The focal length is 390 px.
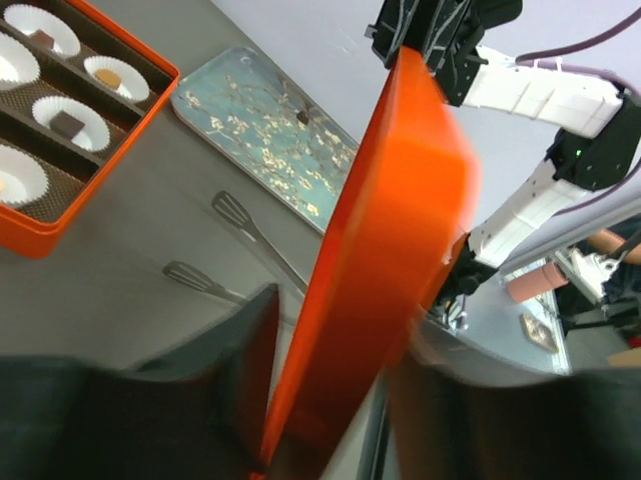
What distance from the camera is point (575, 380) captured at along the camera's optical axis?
3.3 cm

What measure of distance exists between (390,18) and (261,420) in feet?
1.133

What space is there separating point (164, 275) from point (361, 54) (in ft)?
2.153

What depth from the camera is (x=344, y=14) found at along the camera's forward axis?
812 mm

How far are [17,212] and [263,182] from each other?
35.1 centimetres

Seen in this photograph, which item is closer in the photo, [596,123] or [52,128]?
[52,128]

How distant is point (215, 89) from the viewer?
0.669m

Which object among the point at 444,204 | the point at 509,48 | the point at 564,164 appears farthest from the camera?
the point at 509,48

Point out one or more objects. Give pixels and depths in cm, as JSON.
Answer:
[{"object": "chocolate", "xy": [66, 124], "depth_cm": 43.6}, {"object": "orange box", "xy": [63, 217], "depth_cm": 35.1}]

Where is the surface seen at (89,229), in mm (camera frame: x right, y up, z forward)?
(-254, 12, 417)

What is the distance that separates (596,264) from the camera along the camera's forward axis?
5.338ft

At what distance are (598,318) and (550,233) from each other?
4.176ft

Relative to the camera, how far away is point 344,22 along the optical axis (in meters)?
0.821

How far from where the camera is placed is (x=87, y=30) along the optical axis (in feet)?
1.675

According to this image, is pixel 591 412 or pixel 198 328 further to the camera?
pixel 198 328

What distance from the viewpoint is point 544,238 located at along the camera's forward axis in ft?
3.170

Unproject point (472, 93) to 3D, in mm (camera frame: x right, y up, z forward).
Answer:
(175, 176, 464)

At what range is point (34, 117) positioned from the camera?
408 mm
